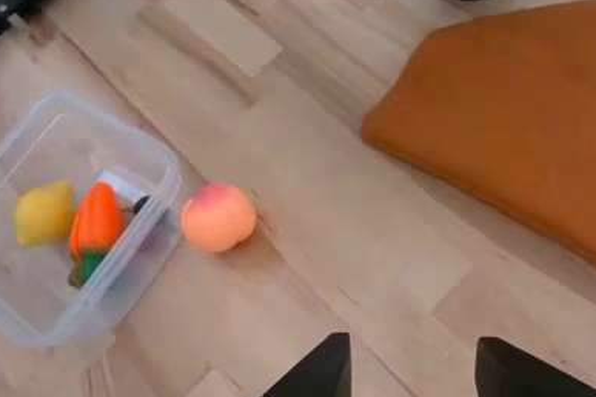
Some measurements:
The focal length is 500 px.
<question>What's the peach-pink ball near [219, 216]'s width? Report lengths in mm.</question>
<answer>approx. 55 millimeters</answer>
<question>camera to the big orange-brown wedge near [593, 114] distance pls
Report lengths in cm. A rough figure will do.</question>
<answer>approx. 36 centimeters</answer>
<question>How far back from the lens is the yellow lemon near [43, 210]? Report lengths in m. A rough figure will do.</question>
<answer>approx. 0.41 meters</answer>
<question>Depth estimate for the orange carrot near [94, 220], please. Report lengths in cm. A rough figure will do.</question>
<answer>approx. 39 centimeters</answer>
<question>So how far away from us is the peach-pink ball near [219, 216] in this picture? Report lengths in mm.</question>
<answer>approx. 360 millimeters</answer>
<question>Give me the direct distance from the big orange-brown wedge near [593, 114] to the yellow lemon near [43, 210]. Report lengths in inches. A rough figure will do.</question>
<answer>approx. 17 inches</answer>
